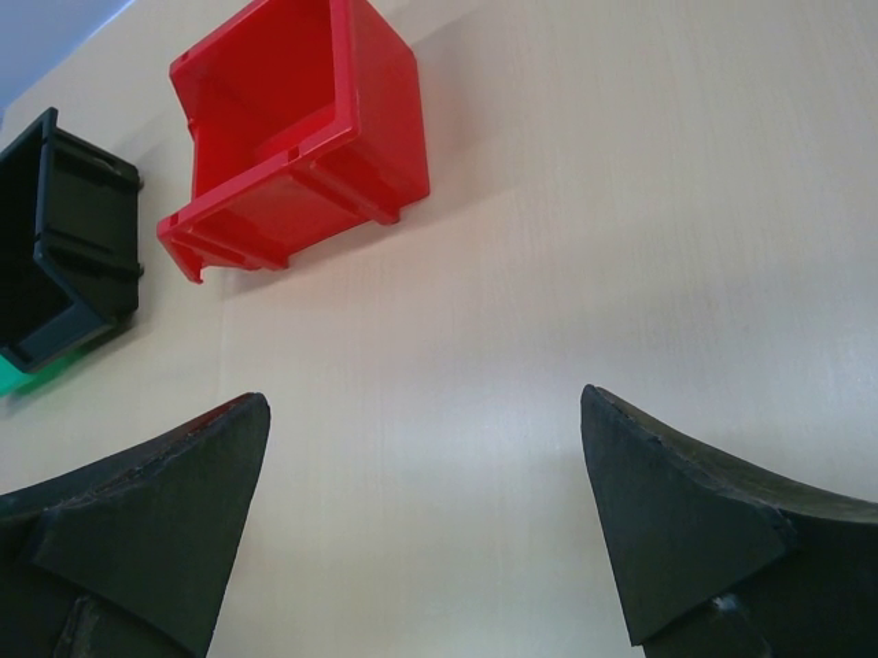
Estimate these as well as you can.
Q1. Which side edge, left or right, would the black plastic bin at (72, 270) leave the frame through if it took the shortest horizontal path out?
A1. left

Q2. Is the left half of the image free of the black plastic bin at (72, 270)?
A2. no

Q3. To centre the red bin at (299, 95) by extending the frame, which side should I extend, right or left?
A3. left

